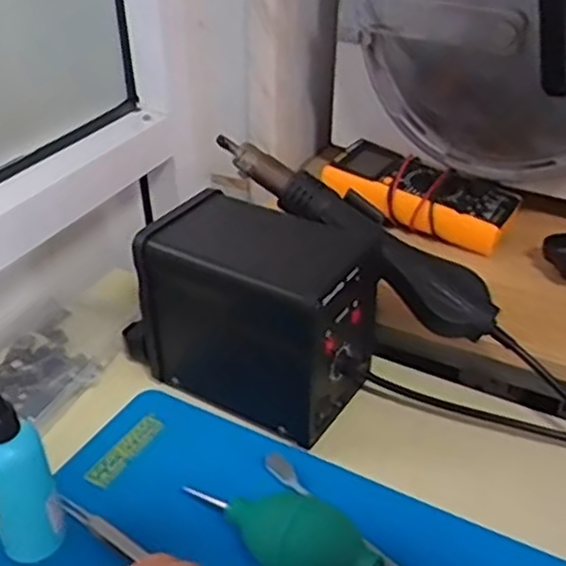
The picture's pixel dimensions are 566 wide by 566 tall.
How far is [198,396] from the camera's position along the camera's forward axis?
571 millimetres

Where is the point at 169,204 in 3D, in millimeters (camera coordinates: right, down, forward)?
(-122, -85, 782)

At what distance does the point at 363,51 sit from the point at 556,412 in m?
0.365

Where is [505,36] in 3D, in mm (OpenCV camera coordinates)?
(186, -206, 609)

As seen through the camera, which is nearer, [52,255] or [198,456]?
[198,456]

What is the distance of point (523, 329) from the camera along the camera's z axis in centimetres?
57.1

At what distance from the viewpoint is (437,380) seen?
1.953ft

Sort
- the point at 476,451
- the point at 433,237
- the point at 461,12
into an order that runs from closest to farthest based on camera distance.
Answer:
the point at 476,451 < the point at 461,12 < the point at 433,237

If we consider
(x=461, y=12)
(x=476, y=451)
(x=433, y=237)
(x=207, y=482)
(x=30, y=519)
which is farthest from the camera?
(x=433, y=237)

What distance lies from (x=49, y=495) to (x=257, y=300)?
178mm

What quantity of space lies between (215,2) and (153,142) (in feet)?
0.501

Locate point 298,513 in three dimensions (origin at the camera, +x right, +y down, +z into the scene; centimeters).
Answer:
(0.9, 13.7, 43.2)

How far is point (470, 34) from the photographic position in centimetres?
63.5

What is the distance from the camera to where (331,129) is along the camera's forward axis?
0.795m

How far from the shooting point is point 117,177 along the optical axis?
727 millimetres

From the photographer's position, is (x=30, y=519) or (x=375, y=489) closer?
(x=30, y=519)

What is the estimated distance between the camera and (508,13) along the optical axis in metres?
0.596

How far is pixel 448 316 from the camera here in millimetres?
530

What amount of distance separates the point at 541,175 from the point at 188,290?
1.182 ft

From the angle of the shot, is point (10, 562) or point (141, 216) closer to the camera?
point (10, 562)

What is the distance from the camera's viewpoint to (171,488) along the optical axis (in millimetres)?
497

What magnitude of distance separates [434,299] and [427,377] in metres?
0.091

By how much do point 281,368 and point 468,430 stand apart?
0.516ft
